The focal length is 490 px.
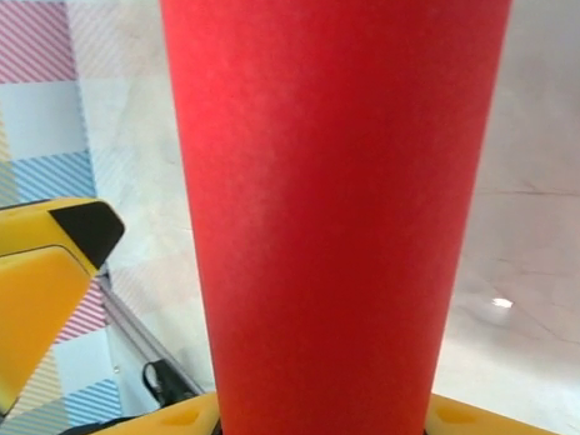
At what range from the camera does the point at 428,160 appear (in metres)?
0.050

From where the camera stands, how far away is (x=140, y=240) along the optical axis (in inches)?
20.07

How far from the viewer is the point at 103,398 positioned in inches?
29.31

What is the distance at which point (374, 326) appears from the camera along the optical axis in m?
0.058

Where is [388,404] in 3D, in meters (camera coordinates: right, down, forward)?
(0.013, 0.025, 0.064)

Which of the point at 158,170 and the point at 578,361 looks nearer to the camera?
the point at 578,361

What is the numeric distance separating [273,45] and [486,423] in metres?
0.062

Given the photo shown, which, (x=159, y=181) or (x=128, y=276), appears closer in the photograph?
(x=159, y=181)

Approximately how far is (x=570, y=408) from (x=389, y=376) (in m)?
0.141

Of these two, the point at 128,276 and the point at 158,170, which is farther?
the point at 128,276

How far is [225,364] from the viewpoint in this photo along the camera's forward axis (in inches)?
2.71

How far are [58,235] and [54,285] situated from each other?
2.47 inches

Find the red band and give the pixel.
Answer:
(328, 179)

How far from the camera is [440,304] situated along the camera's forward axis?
0.205 feet

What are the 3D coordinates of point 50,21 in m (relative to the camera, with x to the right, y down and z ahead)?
(-0.274, -0.224, 0.575)

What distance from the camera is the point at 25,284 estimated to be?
0.128 m

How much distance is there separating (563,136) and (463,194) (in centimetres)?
11.5

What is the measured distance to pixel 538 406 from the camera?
0.175 metres
